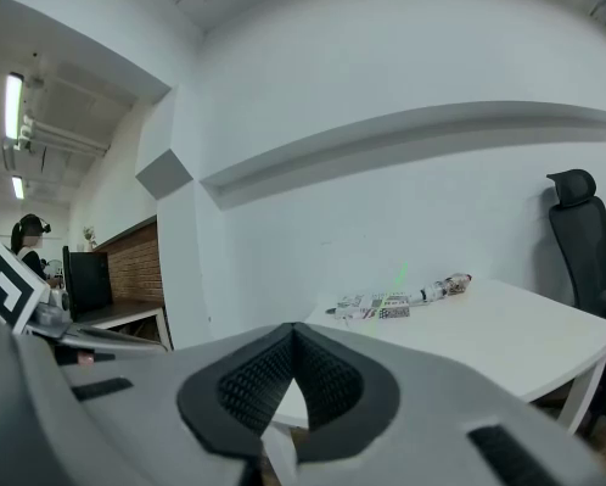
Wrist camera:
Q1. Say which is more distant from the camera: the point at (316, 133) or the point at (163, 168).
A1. The point at (163, 168).

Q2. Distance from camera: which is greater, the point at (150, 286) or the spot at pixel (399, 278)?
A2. The point at (150, 286).

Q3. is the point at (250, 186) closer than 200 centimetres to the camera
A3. Yes.

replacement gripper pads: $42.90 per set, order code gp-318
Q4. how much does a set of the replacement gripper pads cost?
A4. a set costs $42.90.

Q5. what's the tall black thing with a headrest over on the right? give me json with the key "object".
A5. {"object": "office chair"}

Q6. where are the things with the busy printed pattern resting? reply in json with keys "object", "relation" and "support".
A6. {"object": "patterned items", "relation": "on", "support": "white table"}

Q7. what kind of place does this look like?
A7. an office or workroom

